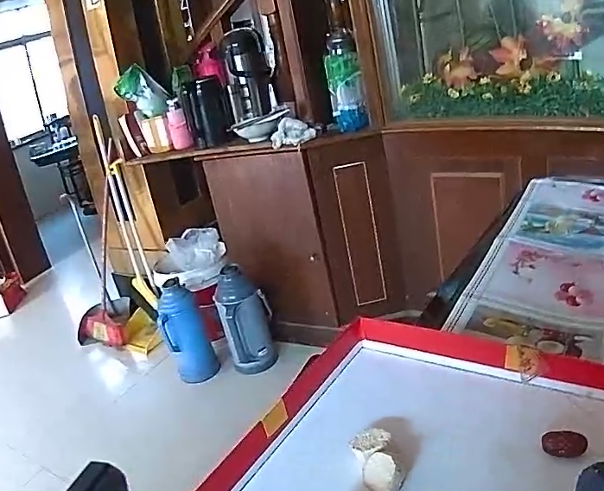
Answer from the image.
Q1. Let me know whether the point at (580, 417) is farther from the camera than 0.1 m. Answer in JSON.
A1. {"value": true}

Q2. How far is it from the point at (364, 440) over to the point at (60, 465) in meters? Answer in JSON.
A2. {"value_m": 1.56}

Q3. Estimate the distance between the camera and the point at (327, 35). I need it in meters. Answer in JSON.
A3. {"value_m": 1.65}

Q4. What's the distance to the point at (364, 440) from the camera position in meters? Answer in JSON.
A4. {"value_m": 0.32}

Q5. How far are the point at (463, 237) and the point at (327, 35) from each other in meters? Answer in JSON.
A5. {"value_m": 0.79}

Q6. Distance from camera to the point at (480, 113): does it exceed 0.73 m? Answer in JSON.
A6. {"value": true}

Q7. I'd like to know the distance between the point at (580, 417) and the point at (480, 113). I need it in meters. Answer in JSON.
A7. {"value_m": 1.28}

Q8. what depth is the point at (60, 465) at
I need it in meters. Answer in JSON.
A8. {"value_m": 1.50}

